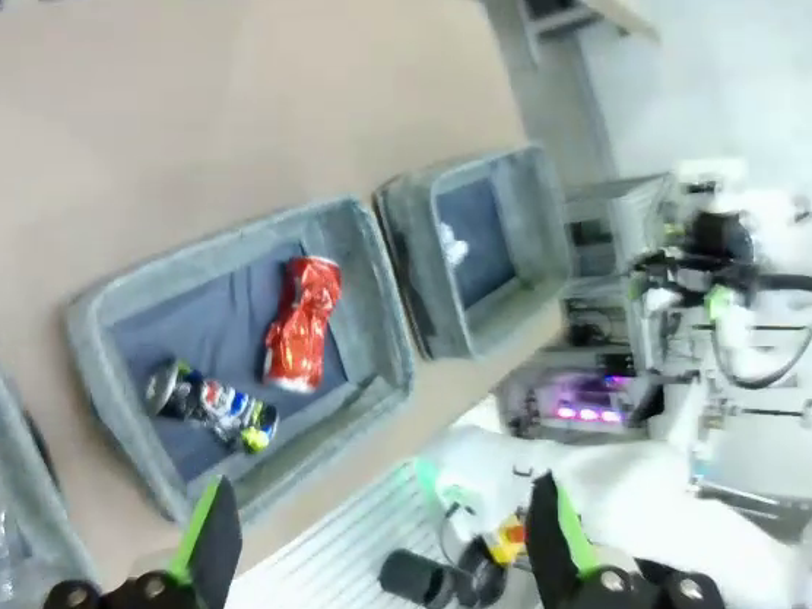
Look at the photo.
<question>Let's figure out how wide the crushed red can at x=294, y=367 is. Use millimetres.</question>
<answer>about 47 mm</answer>
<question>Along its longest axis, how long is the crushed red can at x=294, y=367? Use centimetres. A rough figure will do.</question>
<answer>about 12 cm</answer>
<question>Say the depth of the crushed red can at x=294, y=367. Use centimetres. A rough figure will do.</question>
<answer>about 48 cm</answer>
